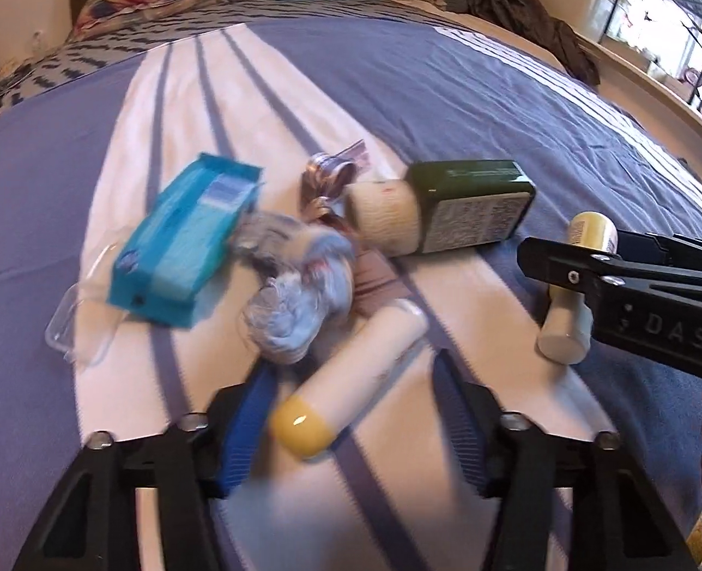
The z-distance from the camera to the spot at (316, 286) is 11 cm.
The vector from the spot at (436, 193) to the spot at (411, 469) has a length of 10 cm.
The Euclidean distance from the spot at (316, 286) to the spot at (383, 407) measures 5 cm.
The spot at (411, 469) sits 10 cm from the camera.
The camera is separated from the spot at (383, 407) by 11 cm.
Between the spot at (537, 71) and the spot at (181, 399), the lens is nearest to the spot at (181, 399).
